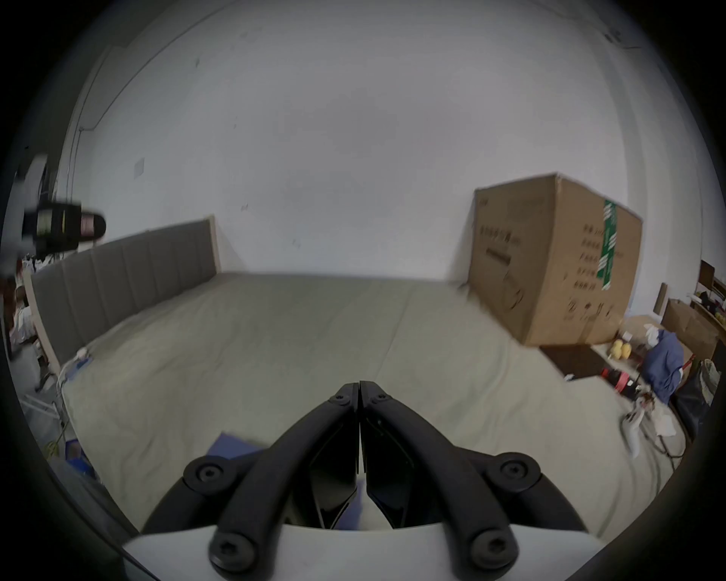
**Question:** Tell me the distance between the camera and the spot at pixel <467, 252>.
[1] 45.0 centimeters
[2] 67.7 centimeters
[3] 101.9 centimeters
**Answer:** 3

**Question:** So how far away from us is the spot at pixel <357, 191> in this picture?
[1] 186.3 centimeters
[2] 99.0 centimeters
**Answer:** 2

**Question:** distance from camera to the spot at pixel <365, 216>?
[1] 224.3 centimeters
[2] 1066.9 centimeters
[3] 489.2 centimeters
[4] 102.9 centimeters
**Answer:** 4

